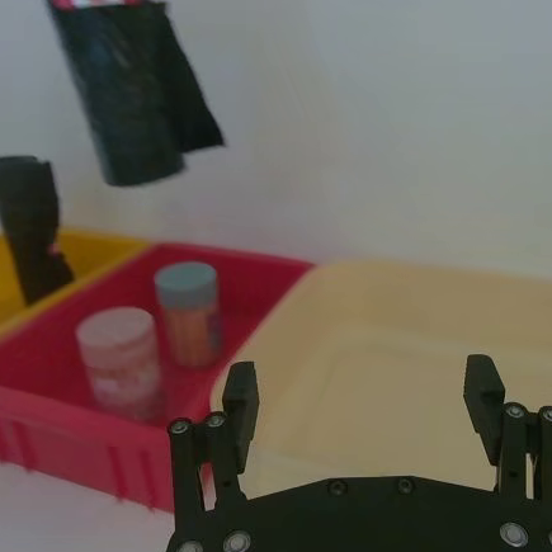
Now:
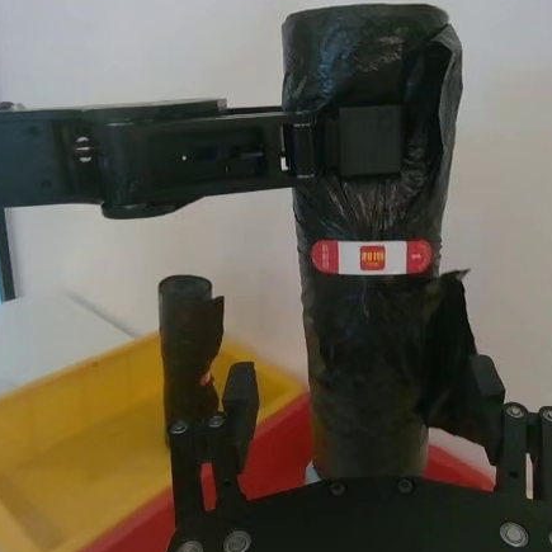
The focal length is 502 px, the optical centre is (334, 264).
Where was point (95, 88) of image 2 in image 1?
out of view
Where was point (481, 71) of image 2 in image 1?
out of view
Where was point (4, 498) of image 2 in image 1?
out of view
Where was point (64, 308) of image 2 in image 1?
out of view
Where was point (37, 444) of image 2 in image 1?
out of view
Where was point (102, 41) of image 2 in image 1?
out of view
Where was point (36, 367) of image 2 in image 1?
out of view
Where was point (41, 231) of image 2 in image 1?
out of view
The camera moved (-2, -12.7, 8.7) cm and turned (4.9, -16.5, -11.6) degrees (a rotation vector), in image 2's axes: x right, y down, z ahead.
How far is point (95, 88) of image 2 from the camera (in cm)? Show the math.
Same point in image 1: out of view, so can't triangulate
Depth by eye ≈ 55.1 cm
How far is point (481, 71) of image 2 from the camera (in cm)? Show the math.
Same point in image 1: out of view, so can't triangulate
Depth by eye ≈ 29.9 cm
